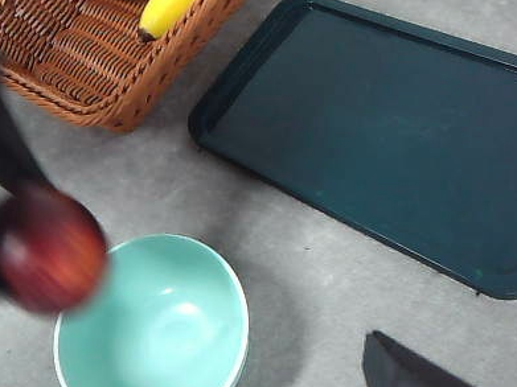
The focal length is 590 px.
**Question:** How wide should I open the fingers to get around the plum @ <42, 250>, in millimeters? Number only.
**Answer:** 53

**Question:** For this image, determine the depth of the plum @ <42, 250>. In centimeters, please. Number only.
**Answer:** 22.9

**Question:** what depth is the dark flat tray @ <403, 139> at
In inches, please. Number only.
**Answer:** 16.1

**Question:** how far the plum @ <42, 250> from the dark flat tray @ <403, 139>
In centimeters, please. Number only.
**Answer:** 28.1

